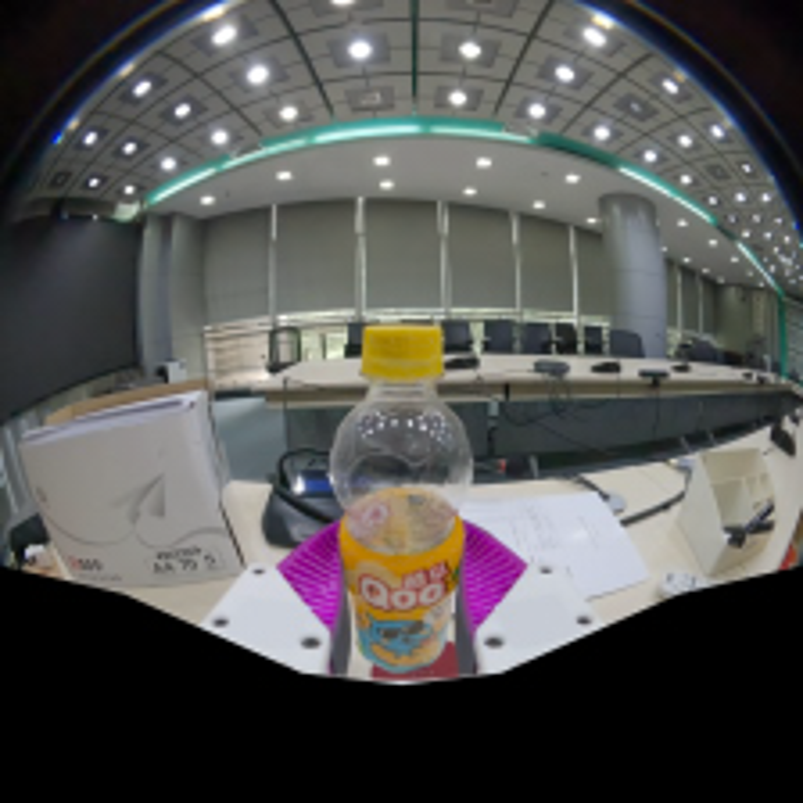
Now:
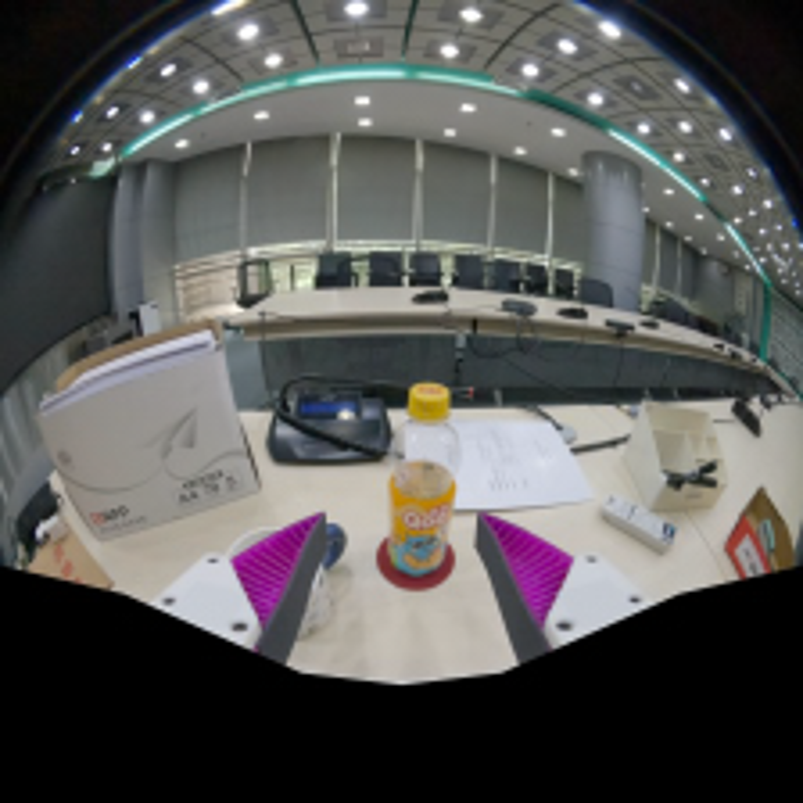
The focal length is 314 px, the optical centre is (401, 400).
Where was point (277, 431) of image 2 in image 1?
[274, 509]
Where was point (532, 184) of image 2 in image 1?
[553, 239]
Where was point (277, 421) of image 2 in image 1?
[274, 497]
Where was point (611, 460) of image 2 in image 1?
[664, 526]
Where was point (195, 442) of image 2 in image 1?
[165, 512]
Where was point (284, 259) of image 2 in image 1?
[316, 328]
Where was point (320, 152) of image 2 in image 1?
[346, 217]
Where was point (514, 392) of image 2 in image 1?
[551, 458]
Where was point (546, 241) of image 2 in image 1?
[573, 298]
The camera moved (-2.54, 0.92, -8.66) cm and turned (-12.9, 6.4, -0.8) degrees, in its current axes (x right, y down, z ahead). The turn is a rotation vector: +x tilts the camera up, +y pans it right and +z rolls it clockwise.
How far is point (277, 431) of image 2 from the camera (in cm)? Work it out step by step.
In image 1: (274, 509)
Lens distortion: too large to triangulate
Depth by eye ≈ 50.6 cm
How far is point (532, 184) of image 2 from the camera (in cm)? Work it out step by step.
In image 1: (553, 239)
Lens distortion: too large to triangulate
Depth by eye ≈ 450.7 cm
